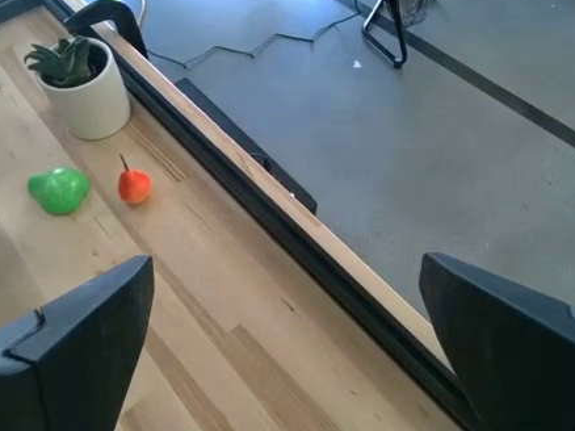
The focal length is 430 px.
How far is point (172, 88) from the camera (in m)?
0.486
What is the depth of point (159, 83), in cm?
48.7
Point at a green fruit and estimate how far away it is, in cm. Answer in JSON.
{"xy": [58, 188], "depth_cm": 39.9}
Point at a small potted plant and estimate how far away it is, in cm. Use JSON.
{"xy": [79, 78], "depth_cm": 41.1}
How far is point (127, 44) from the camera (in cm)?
53.5
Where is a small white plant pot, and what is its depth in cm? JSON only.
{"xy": [91, 105], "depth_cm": 41.5}
